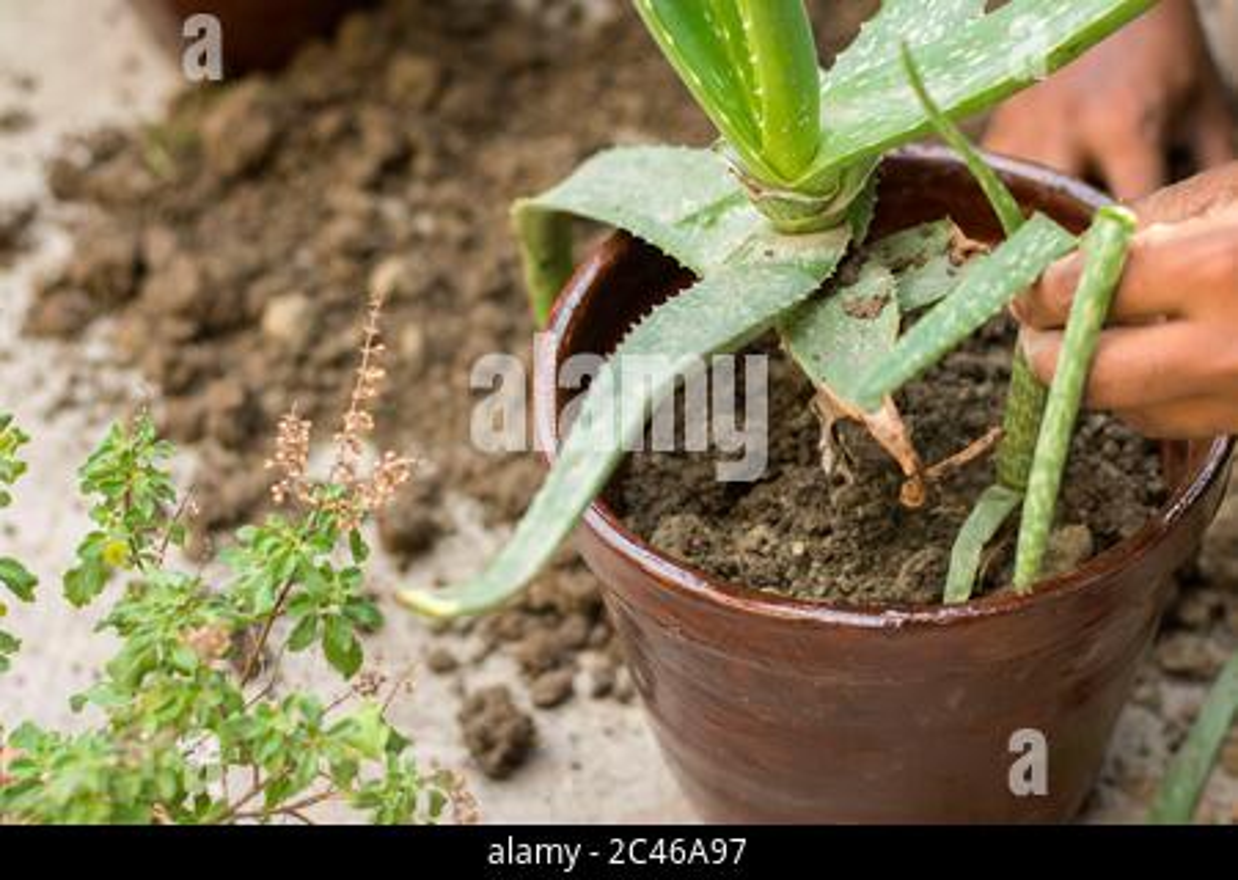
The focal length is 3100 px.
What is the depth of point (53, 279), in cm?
179.8
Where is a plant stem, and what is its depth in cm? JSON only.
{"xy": [1071, 383], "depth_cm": 118.1}
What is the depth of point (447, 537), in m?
1.671
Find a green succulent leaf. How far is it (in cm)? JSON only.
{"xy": [639, 394], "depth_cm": 120.7}
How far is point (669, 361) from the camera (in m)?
1.229
